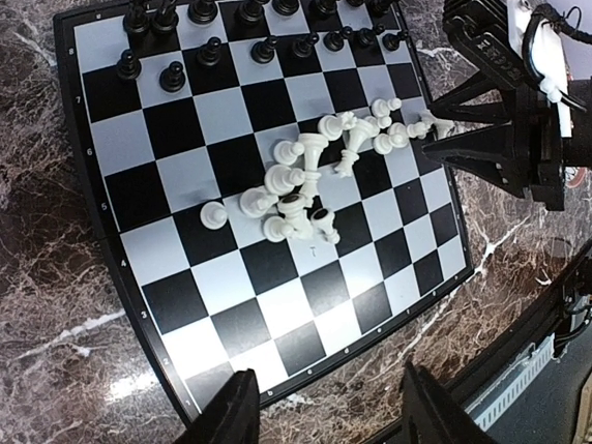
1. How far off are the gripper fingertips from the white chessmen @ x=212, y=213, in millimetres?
120 millimetres
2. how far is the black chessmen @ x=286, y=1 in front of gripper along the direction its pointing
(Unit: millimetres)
192 millimetres
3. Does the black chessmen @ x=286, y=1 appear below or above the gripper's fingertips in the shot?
above
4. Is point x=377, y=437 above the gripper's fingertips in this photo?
no
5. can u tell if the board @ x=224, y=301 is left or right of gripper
left
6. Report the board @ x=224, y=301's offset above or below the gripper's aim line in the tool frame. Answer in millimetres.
52 millimetres down
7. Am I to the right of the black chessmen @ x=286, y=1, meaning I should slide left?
yes
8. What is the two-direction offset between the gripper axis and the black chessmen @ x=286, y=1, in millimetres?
28 millimetres left; 121 millimetres up
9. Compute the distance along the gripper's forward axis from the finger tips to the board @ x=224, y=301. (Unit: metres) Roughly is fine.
0.10 metres
